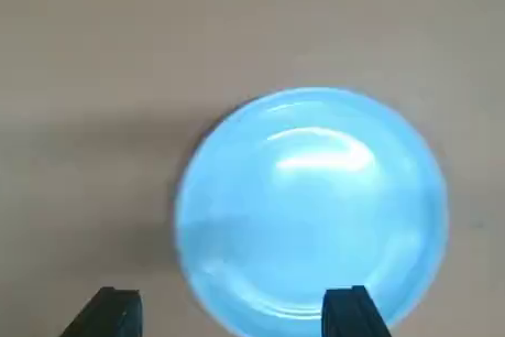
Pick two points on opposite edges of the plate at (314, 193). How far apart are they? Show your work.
Real size ≈ 20.1 cm
Edge pixels: (182, 267), (438, 168)
Size in pixels = √((438 − 182)² + (267 − 168)²) = 274 px
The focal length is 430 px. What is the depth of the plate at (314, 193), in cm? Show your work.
Distance from the camera = focal length × real size ÷ size in pixels = 430 × 20.1 ÷ 274 = 31.5 cm
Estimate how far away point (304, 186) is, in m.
0.324
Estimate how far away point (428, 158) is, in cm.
31.3
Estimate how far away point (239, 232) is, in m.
0.323
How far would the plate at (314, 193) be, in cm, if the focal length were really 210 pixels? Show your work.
Distance from the camera = focal length × real size ÷ size in pixels = 210 × 20.1 ÷ 274 = 15.4 cm
